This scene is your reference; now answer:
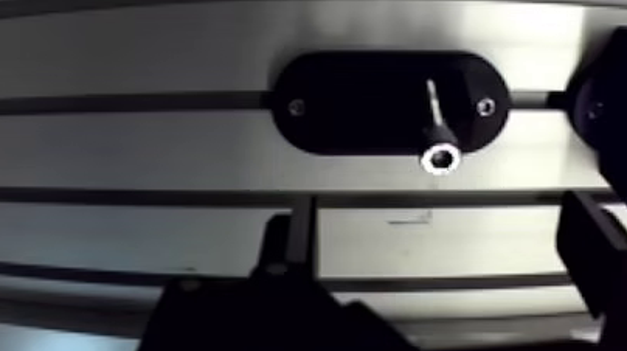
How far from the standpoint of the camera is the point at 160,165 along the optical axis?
283mm

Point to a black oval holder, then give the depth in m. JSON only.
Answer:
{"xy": [349, 106], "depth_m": 0.247}

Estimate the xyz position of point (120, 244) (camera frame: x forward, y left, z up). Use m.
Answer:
(0.304, 0.102, -0.037)

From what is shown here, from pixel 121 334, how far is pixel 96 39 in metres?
0.16

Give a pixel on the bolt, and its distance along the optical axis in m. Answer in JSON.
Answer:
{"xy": [438, 142], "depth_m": 0.212}

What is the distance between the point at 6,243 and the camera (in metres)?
0.31

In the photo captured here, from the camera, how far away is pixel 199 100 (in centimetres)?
27.4

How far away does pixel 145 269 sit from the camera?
309mm

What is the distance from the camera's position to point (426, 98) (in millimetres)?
244

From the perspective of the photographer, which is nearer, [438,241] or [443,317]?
[438,241]

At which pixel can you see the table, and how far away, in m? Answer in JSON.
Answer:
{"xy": [69, 36], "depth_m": 0.258}

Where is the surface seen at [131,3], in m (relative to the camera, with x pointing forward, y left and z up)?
(0.255, 0.084, 0.077)

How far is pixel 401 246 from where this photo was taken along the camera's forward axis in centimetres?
29.4

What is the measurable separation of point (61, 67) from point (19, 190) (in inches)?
3.25

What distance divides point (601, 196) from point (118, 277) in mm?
262

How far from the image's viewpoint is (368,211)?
0.29m

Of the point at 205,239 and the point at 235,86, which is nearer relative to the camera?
the point at 235,86

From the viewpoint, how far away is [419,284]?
0.31m

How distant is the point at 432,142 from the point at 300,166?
82 millimetres
